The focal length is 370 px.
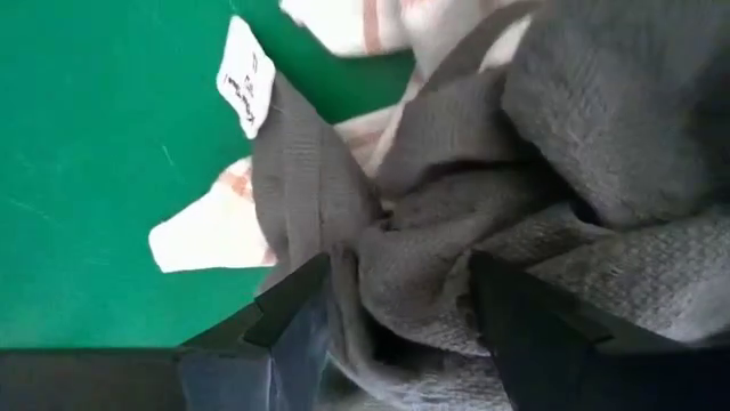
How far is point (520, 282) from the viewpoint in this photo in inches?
3.32

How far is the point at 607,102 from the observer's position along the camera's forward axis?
0.079 m

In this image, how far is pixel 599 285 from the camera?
0.078m

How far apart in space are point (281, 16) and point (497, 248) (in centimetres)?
13.1

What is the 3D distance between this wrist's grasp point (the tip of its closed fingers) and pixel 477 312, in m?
0.023

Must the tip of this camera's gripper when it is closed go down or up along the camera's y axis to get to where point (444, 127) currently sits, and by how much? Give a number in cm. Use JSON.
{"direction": "up", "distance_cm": 4.1}

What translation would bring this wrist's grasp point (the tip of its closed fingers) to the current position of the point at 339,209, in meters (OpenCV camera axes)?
(-0.020, -0.018, 0.013)

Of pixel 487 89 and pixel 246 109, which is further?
pixel 246 109

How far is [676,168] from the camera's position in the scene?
0.078m

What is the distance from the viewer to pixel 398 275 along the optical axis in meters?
0.096

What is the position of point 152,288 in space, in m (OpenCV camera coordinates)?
(-0.162, 0.061, 0.274)

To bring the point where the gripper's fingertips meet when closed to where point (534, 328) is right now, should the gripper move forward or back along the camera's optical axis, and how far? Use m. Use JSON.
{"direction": "back", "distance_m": 0.034}

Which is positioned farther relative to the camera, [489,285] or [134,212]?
[134,212]

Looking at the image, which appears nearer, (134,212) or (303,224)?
(303,224)

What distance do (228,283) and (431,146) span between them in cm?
20.0

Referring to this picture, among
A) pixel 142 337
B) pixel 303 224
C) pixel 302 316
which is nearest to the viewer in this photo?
pixel 302 316

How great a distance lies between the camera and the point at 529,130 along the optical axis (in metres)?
0.089

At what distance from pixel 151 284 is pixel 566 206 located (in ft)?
0.930

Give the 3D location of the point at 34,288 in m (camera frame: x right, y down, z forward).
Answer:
(-0.276, 0.067, 0.302)

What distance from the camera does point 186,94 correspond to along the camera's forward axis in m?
0.184

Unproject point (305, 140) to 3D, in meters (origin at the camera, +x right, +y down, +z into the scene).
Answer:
(-0.023, -0.024, 0.134)

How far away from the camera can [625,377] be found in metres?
0.052

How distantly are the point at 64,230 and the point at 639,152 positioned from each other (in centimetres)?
32.4

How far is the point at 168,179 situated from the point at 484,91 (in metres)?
0.188

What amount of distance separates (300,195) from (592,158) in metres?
0.087

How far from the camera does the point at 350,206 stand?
12.1 cm

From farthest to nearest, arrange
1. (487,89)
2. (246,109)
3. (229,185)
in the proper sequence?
1. (229,185)
2. (246,109)
3. (487,89)
